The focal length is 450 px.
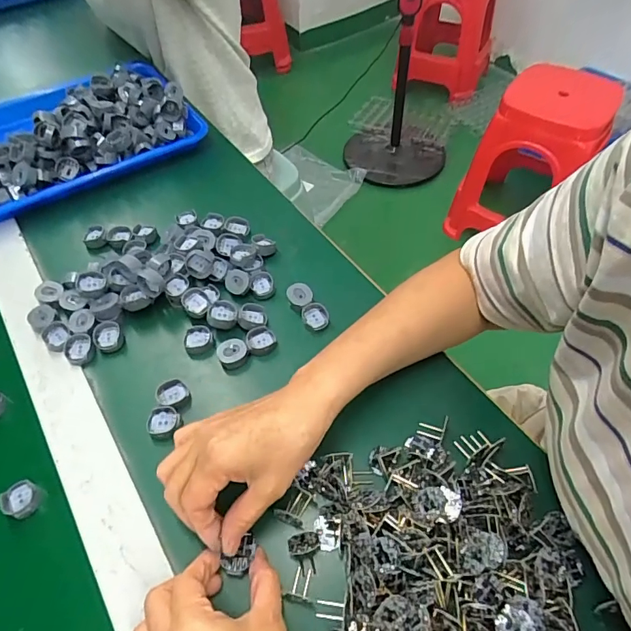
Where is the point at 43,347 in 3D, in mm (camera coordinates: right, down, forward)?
(-265, 32, 443)

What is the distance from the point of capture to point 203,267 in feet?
1.586

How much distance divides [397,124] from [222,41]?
1.136m

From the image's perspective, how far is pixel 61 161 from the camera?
0.564 meters

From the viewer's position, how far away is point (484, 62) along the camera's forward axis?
1.930 metres

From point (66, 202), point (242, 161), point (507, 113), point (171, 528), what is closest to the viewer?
point (171, 528)

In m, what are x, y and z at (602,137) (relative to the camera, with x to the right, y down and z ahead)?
(0.714, -0.443, 1.130)

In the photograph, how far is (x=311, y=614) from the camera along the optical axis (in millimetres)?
319

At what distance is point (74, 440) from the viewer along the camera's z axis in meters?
0.395

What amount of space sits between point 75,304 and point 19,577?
0.245 m

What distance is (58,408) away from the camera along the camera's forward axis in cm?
42.1

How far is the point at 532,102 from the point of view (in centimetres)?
121.2

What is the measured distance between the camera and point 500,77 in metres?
2.035

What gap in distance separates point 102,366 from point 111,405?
4.6 cm

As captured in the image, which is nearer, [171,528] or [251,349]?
[171,528]

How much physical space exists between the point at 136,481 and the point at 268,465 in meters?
0.137

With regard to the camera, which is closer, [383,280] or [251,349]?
[251,349]

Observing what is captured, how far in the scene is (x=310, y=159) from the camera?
1.766m

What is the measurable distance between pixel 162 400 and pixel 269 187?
31.3 centimetres

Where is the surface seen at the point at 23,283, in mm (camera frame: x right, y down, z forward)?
(-322, -36, 501)

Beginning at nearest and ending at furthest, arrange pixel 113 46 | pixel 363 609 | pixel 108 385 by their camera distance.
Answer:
pixel 363 609 → pixel 108 385 → pixel 113 46

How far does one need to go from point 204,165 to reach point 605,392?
1.703 ft

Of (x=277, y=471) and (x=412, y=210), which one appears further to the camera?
(x=412, y=210)
